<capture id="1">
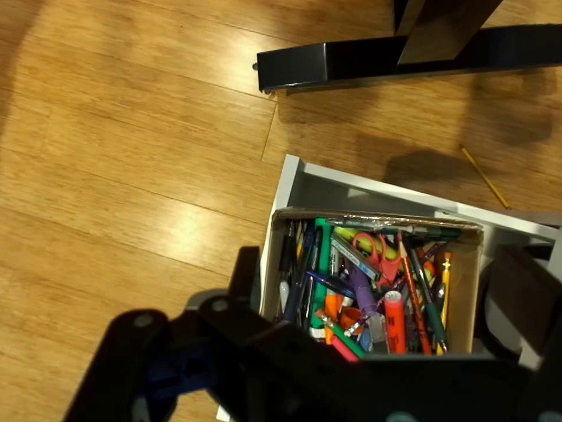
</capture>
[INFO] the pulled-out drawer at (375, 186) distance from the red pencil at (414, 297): 133 mm
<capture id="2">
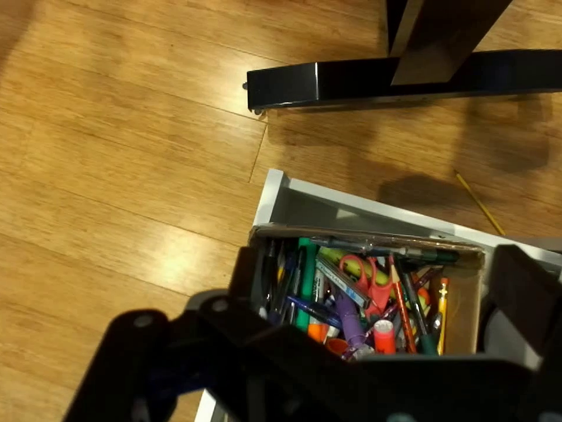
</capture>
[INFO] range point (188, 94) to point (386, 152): 459 mm
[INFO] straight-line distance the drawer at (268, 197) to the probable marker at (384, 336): 183 mm
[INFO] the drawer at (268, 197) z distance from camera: 460 mm
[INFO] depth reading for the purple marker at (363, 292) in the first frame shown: 441 mm
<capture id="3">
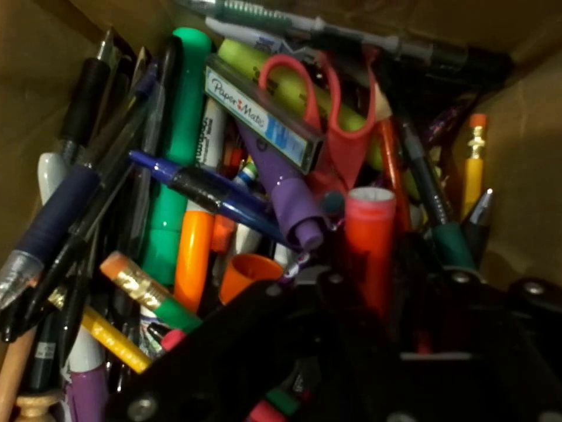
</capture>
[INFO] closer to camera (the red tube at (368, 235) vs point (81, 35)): the red tube at (368, 235)
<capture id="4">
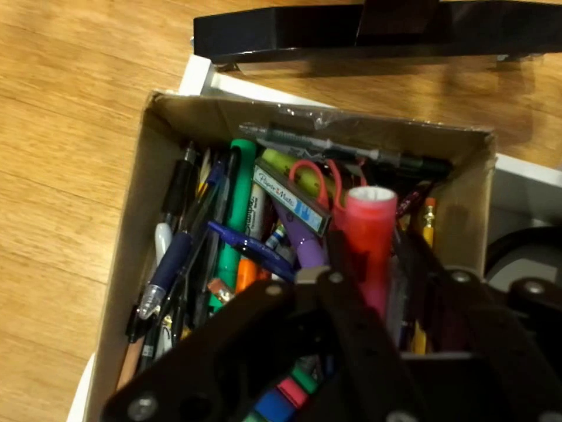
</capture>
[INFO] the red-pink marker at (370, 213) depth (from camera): 152 mm
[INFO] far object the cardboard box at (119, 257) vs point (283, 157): point (283, 157)
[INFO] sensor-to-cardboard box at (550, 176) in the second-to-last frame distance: 141 mm
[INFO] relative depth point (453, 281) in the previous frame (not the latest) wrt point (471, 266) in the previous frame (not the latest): -38 mm
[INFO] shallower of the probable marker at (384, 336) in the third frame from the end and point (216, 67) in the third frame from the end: the probable marker at (384, 336) in the third frame from the end
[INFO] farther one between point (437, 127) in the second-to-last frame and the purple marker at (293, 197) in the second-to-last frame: point (437, 127) in the second-to-last frame
